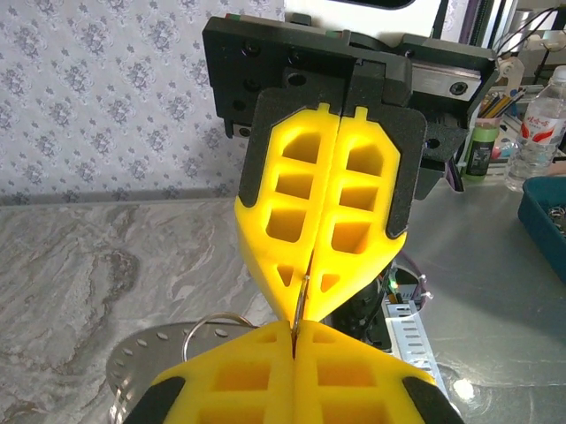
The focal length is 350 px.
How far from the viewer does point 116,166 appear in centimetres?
73.8

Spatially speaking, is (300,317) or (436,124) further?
(436,124)

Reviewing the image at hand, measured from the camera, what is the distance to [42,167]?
736 mm

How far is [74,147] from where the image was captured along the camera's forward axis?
0.709 m

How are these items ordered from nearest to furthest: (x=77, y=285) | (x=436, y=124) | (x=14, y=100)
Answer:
(x=436, y=124) < (x=77, y=285) < (x=14, y=100)

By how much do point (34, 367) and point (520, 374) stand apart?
23.06 inches

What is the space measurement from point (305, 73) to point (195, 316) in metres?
0.434

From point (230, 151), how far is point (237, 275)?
0.955ft

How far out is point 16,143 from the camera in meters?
0.701

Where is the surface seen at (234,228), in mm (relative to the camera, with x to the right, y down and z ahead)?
(-94, 28, 625)

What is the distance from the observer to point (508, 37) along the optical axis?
21.77 inches

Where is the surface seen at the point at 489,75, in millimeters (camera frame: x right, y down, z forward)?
(70, -47, 118)

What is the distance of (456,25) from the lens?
578 millimetres

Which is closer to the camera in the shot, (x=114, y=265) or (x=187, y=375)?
(x=187, y=375)

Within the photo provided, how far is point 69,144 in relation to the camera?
70.5 cm

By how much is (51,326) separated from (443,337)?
1.724 ft

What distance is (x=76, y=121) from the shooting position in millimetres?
676

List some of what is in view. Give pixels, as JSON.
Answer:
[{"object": "thin metal ring", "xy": [302, 305]}]
